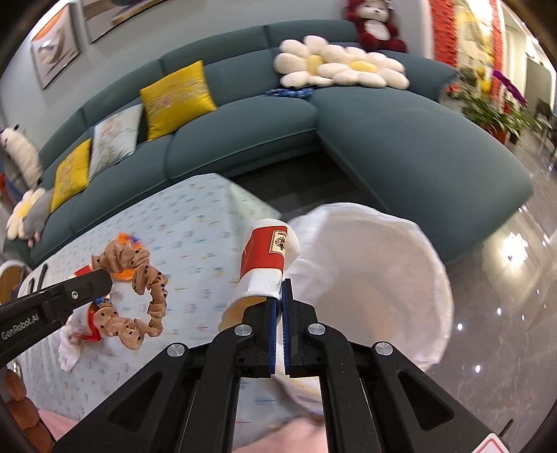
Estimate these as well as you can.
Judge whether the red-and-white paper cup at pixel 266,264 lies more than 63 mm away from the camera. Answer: Yes.
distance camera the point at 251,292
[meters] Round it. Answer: Approximately 0.11 m.
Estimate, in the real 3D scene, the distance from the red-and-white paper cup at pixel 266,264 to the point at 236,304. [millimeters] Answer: About 28 mm, straight-line.
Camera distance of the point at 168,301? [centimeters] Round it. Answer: Estimated at 29 cm.
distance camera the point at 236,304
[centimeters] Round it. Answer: 11 cm, roughly.
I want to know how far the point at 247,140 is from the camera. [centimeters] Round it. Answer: The camera is 82 cm from the point at 247,140.
